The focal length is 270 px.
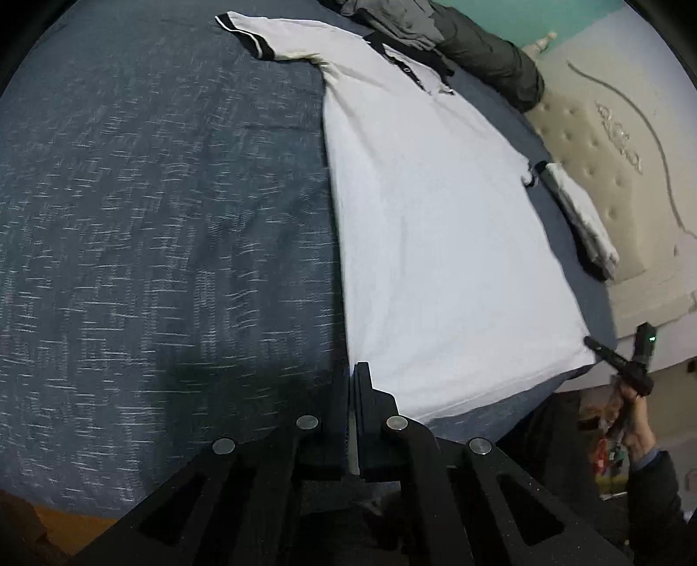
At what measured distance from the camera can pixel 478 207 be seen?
0.986 ft

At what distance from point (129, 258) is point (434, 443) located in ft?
0.516

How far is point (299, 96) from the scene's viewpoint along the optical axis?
227mm

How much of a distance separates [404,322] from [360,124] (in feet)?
0.656

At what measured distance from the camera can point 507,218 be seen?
342 mm

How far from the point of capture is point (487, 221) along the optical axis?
11.73 inches

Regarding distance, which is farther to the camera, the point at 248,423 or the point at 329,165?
the point at 329,165

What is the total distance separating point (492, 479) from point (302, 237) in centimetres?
15.7

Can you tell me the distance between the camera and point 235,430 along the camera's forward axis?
10.8cm

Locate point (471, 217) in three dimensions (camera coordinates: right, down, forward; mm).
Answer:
(139, -76, 279)

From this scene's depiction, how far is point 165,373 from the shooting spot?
3.97 inches

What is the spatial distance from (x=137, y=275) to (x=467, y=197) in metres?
0.329

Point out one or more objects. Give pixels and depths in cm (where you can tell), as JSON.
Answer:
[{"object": "dark blue bed cover", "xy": [151, 217], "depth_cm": 12.0}, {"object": "padded headboard", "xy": [611, 151]}, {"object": "polo shirt", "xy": [436, 243], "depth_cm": 22.5}]

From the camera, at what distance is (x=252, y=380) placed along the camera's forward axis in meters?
0.122

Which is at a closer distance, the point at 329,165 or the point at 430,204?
the point at 329,165

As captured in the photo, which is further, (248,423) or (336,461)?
(248,423)

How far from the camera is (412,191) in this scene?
0.779ft

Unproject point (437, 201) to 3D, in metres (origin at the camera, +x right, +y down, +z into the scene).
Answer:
(0.090, -0.083, 0.254)
